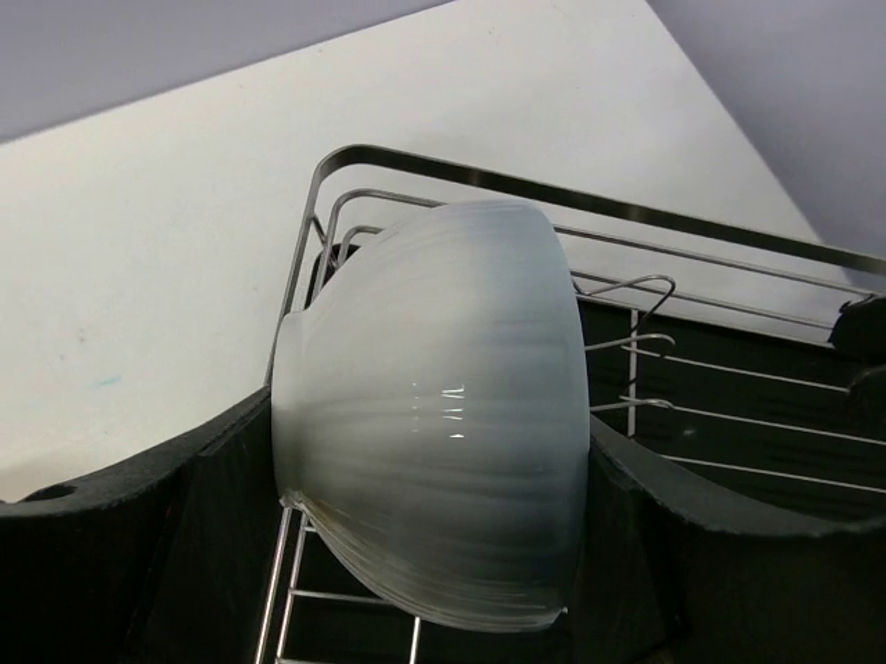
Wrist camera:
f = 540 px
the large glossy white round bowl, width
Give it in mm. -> Approx. 67mm
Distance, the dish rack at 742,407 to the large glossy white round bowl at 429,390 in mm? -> Approx. 313mm
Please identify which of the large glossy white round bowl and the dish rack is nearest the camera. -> The large glossy white round bowl
